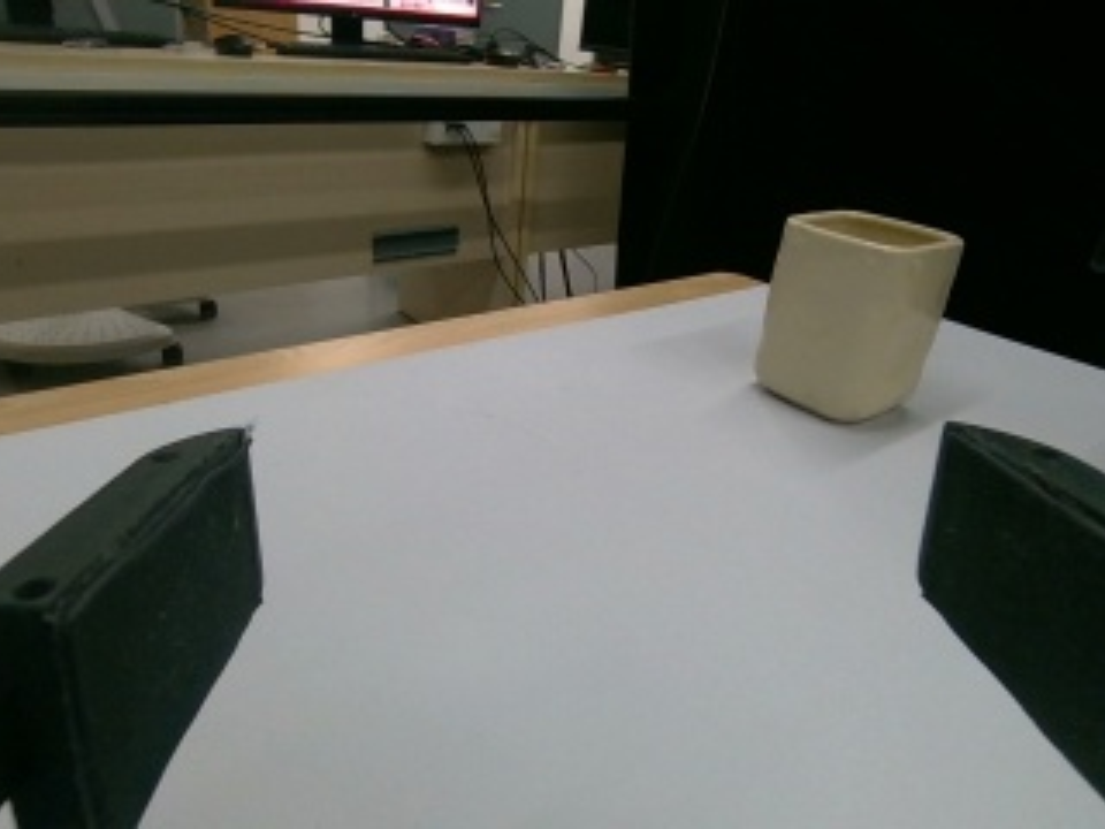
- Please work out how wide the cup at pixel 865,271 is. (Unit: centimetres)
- Roughly 9.9 cm.
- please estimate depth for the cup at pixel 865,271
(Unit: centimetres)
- Roughly 40.3 cm.
